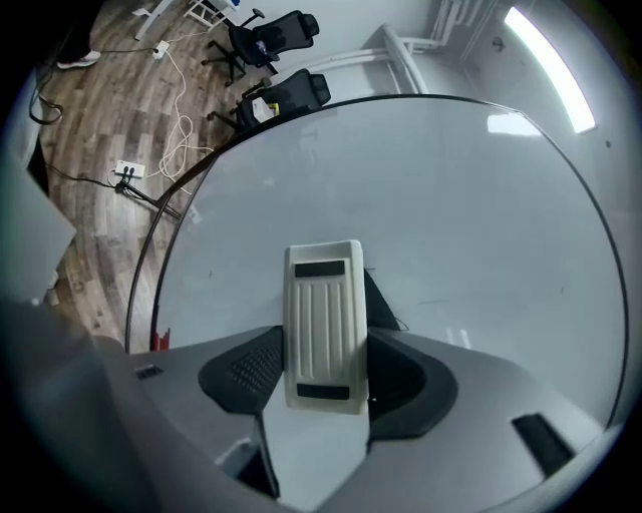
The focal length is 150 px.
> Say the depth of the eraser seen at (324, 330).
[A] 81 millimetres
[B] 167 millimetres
A
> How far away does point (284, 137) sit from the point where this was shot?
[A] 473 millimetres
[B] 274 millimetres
B
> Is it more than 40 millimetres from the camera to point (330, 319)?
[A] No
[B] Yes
B
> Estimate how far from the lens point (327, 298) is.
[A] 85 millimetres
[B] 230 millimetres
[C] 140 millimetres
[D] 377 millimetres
A
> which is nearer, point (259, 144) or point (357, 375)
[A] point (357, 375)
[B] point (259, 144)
A
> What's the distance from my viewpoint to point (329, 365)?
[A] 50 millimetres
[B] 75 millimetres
B
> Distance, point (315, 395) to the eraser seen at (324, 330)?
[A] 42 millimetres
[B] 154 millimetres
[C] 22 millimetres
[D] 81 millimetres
A
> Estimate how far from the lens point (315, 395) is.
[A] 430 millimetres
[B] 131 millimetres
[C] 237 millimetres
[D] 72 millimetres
D
